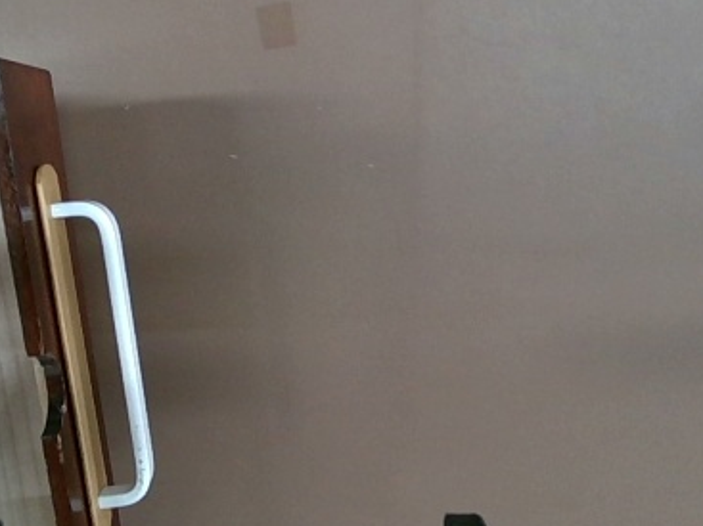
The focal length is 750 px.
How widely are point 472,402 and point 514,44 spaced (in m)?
0.253

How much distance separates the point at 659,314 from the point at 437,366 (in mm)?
160

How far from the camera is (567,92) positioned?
51.4 centimetres

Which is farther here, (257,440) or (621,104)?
(257,440)

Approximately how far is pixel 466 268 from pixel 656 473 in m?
0.212

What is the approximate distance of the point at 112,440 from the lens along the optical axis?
0.538m

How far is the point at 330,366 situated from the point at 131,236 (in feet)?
0.563

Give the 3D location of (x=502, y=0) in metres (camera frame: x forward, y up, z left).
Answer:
(0.500, 0.173, -0.099)

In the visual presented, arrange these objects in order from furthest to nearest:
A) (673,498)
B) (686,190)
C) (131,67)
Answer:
1. (673,498)
2. (686,190)
3. (131,67)

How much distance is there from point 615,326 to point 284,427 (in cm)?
24.9

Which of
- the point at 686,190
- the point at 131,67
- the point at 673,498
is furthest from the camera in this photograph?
the point at 673,498

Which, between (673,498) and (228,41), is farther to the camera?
(673,498)

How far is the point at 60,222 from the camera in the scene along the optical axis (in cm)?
37.3

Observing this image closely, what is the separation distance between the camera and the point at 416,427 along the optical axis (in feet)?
1.824

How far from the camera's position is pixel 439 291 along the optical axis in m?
0.537

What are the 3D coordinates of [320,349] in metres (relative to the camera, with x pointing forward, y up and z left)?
(0.540, -0.062, 0.023)

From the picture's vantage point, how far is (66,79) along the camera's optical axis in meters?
0.493

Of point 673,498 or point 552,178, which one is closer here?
point 552,178

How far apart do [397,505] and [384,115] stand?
0.290 metres

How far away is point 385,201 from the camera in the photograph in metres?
0.522

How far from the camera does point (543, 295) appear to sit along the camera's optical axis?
1.776 feet

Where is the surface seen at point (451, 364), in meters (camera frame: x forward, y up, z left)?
(0.548, -0.073, -0.071)

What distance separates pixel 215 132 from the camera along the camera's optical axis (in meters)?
0.506
